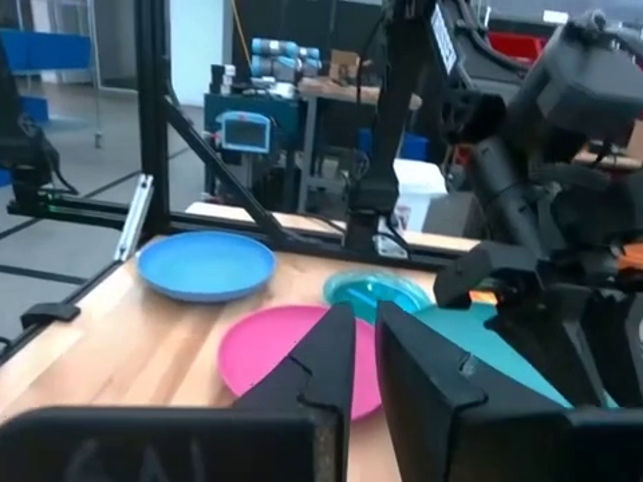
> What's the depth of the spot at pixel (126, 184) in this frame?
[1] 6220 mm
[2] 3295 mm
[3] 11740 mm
[2] 3295 mm
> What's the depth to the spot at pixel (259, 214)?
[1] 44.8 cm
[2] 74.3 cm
[2] 74.3 cm
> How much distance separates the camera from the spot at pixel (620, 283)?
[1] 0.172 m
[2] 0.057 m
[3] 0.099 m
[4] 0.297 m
[4] 0.297 m
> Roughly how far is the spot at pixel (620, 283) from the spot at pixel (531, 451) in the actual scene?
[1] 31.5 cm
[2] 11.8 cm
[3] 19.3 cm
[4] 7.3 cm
[1] 31.5 cm
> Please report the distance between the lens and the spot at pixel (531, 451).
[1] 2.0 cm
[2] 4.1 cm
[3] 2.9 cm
[2] 4.1 cm
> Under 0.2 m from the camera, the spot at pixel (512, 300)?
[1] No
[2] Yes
[1] No
